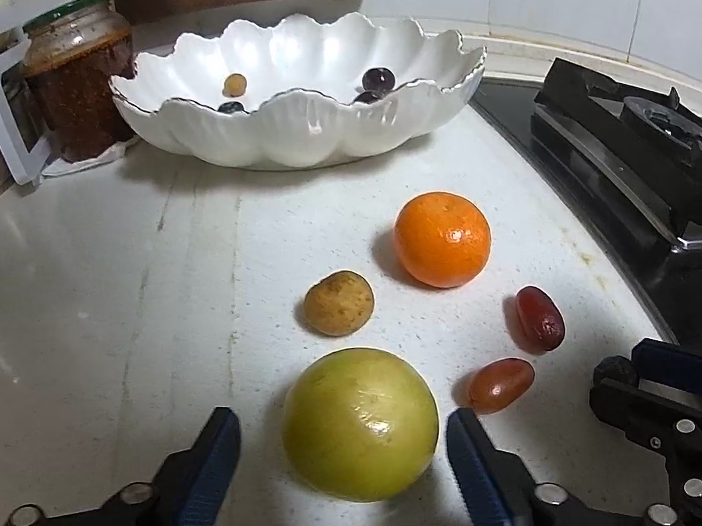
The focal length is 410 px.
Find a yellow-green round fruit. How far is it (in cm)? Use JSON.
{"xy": [361, 424], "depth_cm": 10.2}
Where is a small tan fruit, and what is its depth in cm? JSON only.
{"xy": [339, 304], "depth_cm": 15.8}
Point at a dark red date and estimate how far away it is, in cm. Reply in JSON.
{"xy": [540, 318], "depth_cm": 15.8}
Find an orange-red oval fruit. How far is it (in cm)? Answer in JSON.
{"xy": [500, 385], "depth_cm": 13.9}
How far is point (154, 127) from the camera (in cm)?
20.7
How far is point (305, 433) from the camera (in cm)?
10.5
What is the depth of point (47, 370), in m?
0.161
